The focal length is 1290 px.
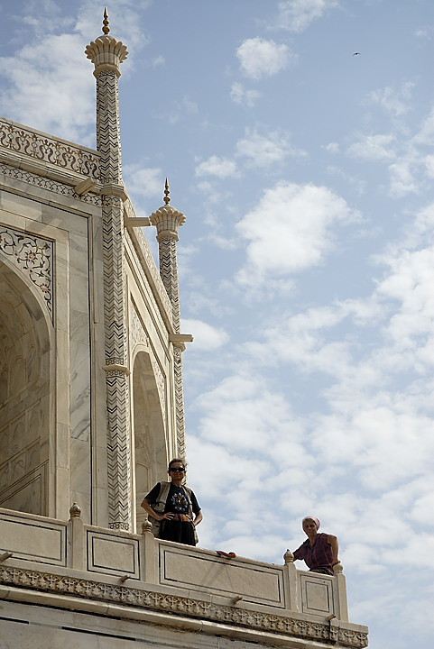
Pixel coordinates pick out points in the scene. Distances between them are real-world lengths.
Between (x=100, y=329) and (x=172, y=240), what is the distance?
19.9 ft

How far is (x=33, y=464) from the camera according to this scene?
1491 centimetres

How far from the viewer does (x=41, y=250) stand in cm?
1586

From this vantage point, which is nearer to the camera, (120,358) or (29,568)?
(29,568)

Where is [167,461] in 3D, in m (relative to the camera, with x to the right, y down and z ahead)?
(-0.71, 1.96, 18.39)

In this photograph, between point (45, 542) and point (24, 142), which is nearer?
point (45, 542)

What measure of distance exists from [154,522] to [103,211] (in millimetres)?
4807

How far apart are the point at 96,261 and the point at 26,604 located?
5768 mm

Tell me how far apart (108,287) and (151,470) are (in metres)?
3.42

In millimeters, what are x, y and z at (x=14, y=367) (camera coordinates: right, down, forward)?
(-2503, 531, 15922)

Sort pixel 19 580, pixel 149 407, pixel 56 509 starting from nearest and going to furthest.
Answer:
pixel 19 580, pixel 56 509, pixel 149 407

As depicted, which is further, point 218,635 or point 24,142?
point 24,142

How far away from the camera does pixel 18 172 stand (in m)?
16.1

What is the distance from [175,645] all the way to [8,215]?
613 centimetres

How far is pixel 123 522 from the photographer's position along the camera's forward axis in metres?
14.5

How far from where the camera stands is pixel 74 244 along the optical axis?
16.2 m

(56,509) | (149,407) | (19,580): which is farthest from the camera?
(149,407)

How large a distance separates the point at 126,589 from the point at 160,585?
1.24 feet

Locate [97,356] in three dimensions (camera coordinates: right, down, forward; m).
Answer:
(-1.44, 0.39, 15.55)

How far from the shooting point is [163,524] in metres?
13.2

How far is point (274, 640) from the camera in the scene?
1255cm

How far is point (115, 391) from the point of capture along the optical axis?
15.4m

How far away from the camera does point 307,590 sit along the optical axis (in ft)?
43.0
